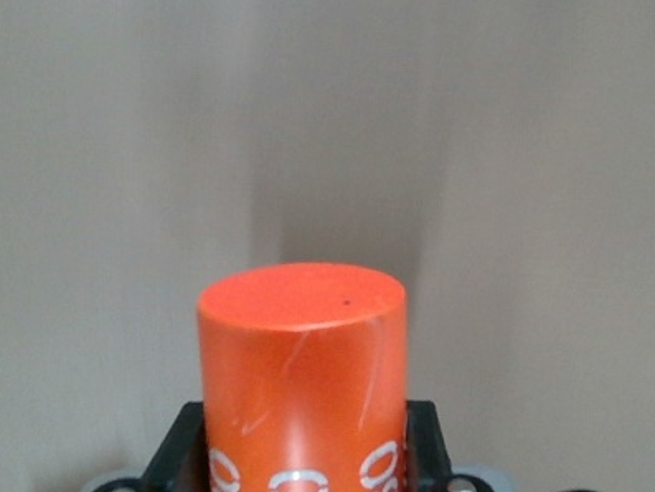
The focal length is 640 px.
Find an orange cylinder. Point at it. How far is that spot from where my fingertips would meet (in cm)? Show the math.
Where the fingertips would meet: at (310, 435), depth ≈ 16.4 cm
Orange cylinder: at (302, 342), depth ≈ 11.6 cm
Ahead = object depth - fingertip depth = 11.6 - 16.4 = -4.8 cm
Right of the fingertips ≈ 0.2 cm
Down from the fingertips ≈ -3.5 cm
Straight-line distance = √(ahead² + right² + down²) = √((-4.8)² + 0.2² + (-3.5)²) = 5.9 cm
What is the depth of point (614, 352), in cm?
23.3
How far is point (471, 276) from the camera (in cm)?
22.1
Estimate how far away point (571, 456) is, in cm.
23.7
